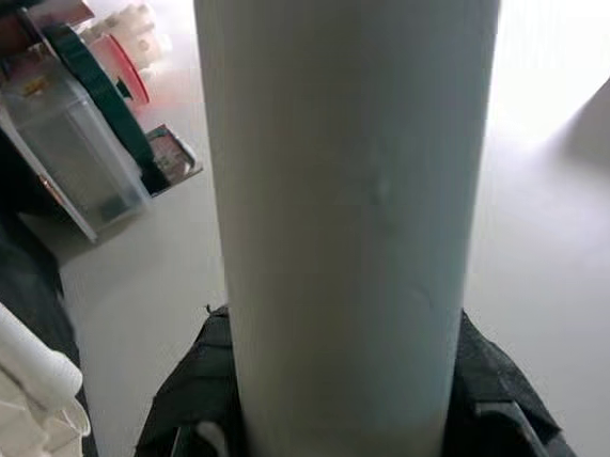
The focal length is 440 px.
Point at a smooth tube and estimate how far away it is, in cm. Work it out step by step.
Pixel: (345, 245)
Opposite edges: (223, 256), (467, 256)
Apparent span = 467 - 223 = 244 px
Real span ≈ 3.2 cm
Depth = focal length · real span / apparent span = 440 · 3.2 / 244 = 5.8 cm
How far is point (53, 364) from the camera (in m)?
0.399
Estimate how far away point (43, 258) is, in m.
0.790
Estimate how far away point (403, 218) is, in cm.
5.3
